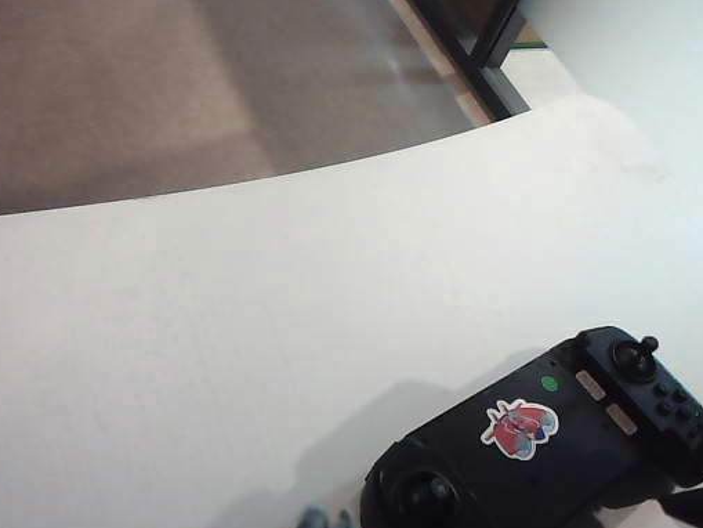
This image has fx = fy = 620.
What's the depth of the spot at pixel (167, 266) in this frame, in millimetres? I'd say 371 mm.
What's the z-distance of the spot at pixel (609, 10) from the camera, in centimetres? That's 136.1 cm.
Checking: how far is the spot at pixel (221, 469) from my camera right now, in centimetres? Depth: 31.4 cm.
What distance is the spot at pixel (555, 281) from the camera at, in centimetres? Roughly 45.5 cm.
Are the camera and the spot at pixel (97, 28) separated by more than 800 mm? yes
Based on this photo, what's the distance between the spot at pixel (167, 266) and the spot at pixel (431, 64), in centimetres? roughly 165.4 cm
